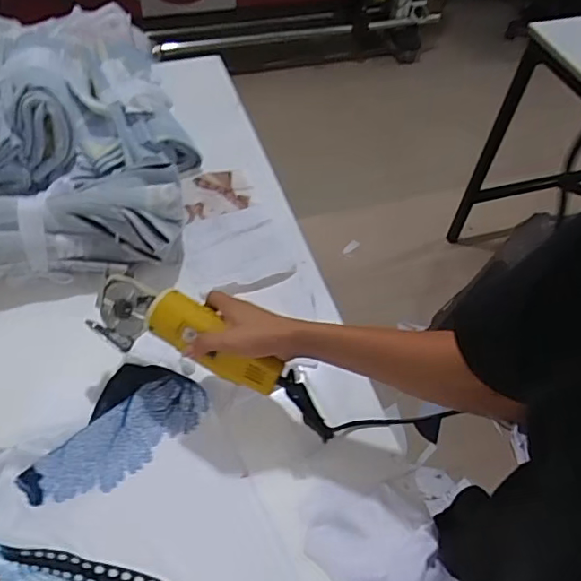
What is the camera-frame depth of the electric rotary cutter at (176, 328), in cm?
61.5
